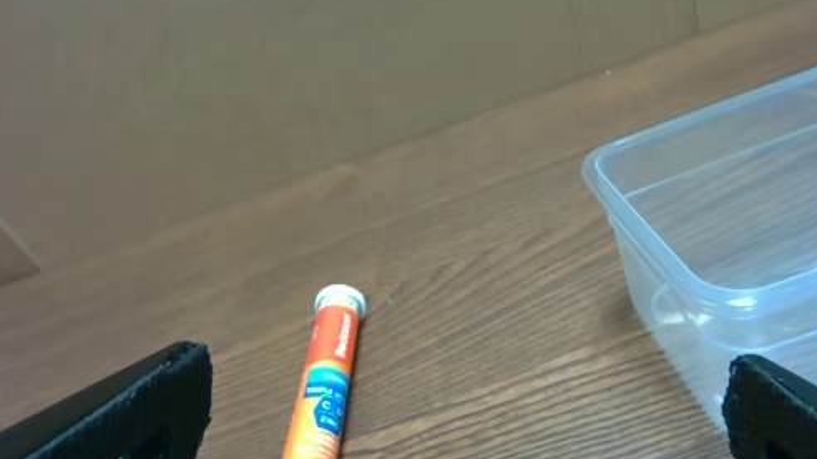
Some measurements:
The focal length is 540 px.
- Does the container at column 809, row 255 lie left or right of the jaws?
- Right
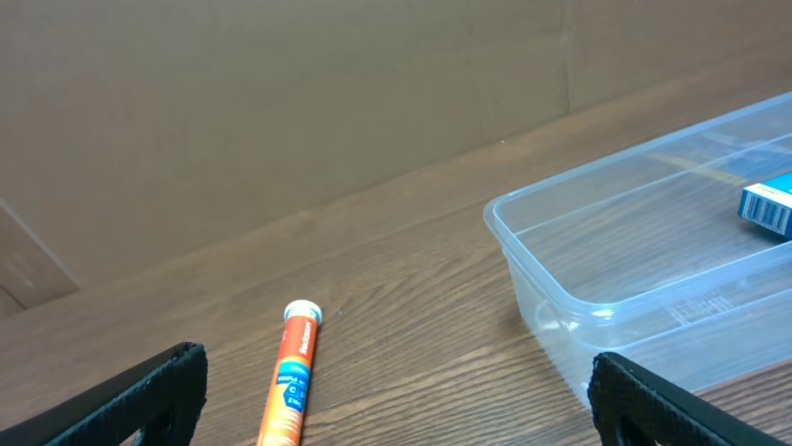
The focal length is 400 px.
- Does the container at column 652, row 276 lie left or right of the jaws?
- Right
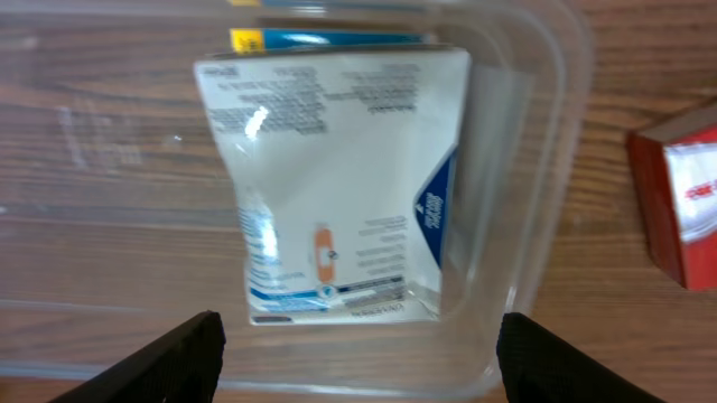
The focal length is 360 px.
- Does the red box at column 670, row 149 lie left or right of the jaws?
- Right
